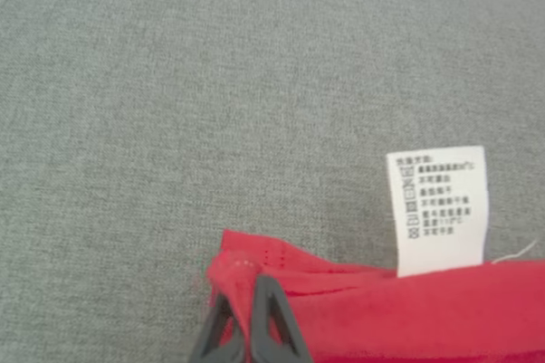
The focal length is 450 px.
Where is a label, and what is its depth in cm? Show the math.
Position in the image: (439, 208)
Edges: (435, 149), (446, 269)
Size in the image = sqrt((446 - 435)^2 + (269 - 149)^2) = 121 px
True size: about 3.1 cm
Distance = focal length * true size / size in the image = 450 * 3.1 / 121 = 11.5 cm
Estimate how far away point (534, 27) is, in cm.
21.6
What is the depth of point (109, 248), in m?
0.139
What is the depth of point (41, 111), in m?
0.161
